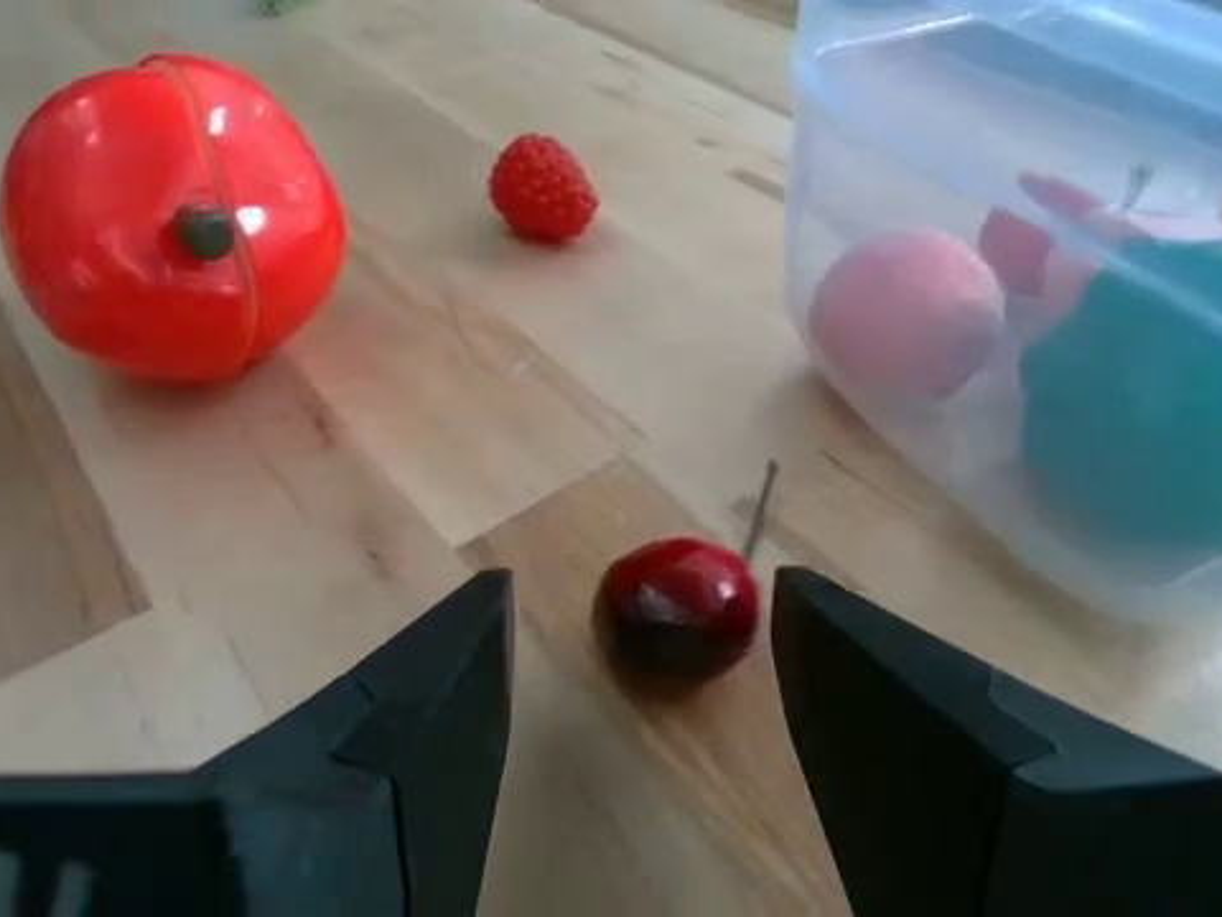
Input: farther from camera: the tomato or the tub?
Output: the tomato
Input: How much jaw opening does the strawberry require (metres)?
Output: 0.023 m
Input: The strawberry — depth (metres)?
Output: 0.197 m
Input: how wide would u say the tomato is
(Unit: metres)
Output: 0.058 m
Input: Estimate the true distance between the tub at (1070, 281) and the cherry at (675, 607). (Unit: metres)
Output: 0.064 m
